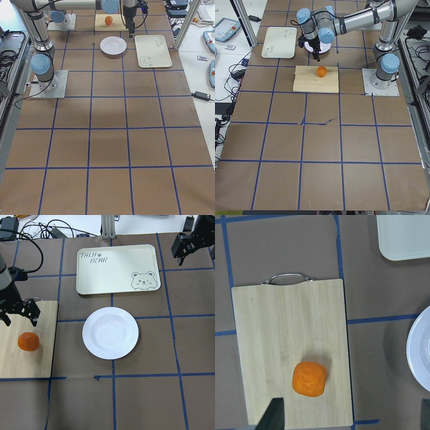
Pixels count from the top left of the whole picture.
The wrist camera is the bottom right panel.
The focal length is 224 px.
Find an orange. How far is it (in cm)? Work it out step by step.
Position in the image: (309, 380)
Edge pixels: (306, 396), (312, 362)
Apparent span = √((312 − 306)² + (396 − 362)²) = 35 px
Physical span ≈ 6.5 cm
Distance from the camera = focal length × physical span ÷ apparent span = 224 × 6.5 ÷ 35 = 41.6 cm
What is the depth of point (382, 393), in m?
0.475
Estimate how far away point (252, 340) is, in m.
0.440
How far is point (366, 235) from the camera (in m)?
0.418
